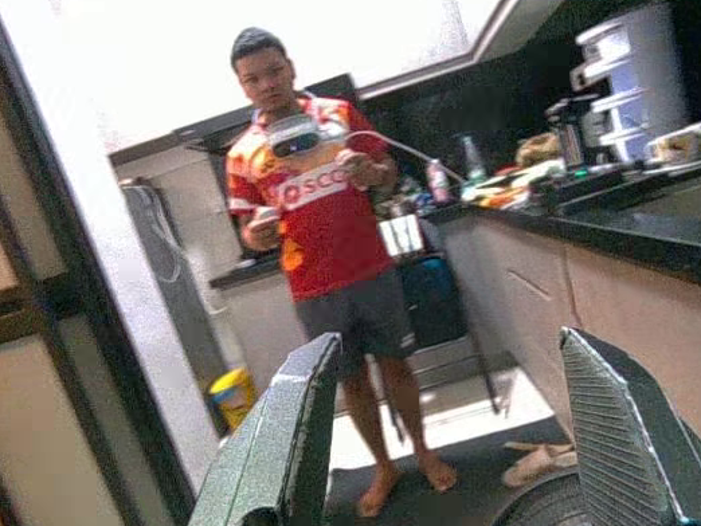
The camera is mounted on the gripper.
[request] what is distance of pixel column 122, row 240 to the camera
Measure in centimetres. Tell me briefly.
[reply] The camera is separated from pixel column 122, row 240 by 120.9 centimetres.
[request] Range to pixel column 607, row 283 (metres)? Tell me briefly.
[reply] In this image, the depth of pixel column 607, row 283 is roughly 1.005 metres.
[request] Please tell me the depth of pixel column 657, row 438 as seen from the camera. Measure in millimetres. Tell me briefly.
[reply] In this image, the depth of pixel column 657, row 438 is roughly 73 millimetres.
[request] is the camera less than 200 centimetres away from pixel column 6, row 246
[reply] yes
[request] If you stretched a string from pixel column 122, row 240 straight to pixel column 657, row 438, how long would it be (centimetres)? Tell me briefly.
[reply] The estimated distance from pixel column 657, row 438 to pixel column 122, row 240 is 125.5 centimetres.
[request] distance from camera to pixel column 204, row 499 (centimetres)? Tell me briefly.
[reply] The camera sees pixel column 204, row 499 at a depth of 7.3 centimetres.
